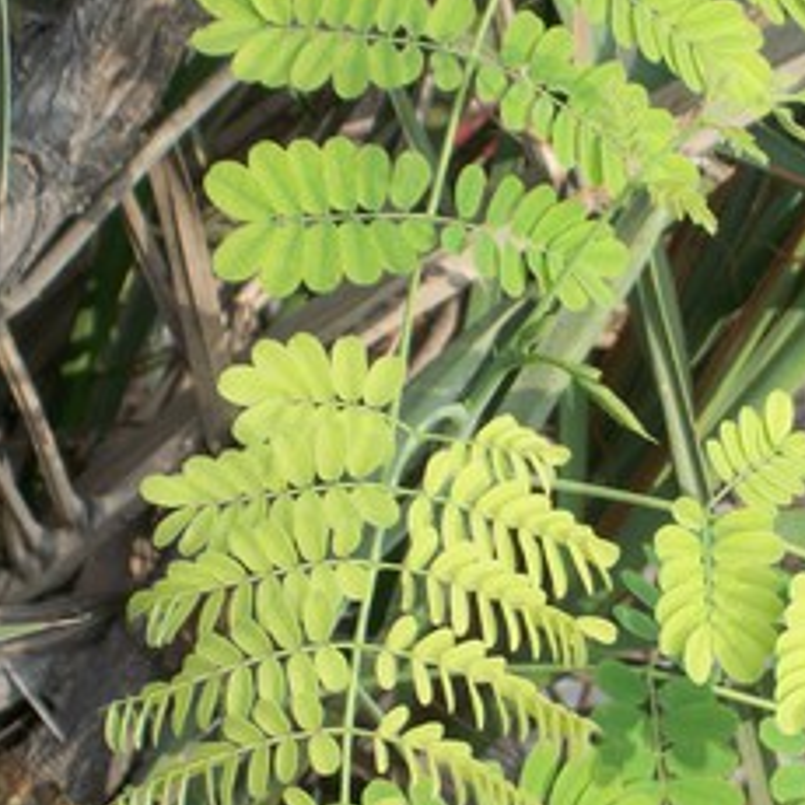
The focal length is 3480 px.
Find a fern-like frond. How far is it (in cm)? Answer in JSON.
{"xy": [397, 225], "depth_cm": 85.5}
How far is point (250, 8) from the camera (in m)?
0.841
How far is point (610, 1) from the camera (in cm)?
86.6
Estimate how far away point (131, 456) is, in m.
1.056
